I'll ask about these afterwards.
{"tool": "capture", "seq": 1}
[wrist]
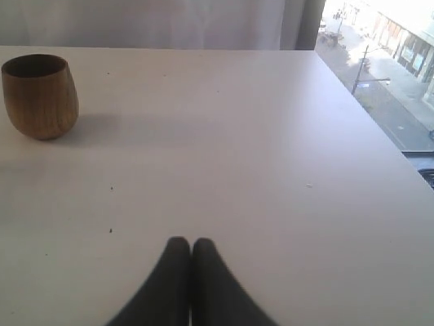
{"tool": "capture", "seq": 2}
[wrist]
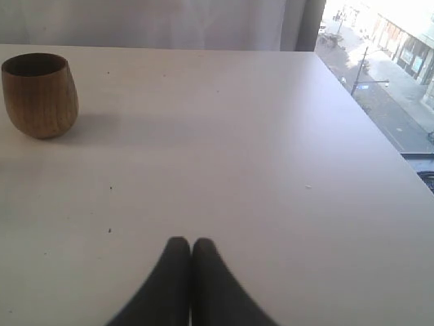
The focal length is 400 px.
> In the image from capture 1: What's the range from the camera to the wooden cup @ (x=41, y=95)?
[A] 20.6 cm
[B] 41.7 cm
B
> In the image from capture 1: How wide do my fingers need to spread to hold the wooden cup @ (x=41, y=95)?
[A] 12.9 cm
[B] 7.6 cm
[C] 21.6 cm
B
